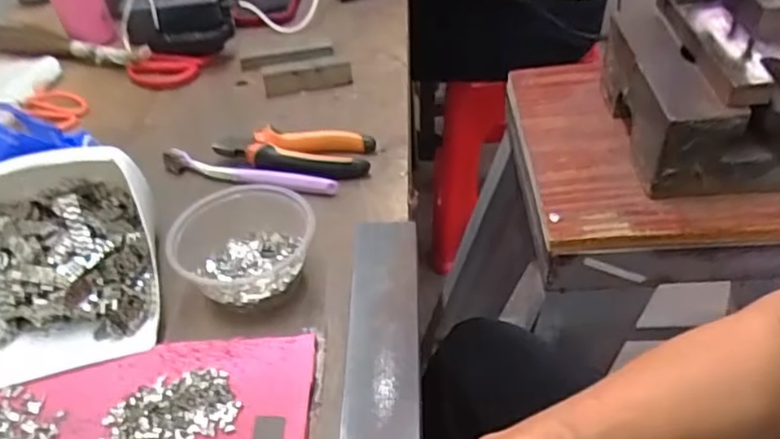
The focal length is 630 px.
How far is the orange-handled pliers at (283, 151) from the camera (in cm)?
58.6
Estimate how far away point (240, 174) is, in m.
0.574
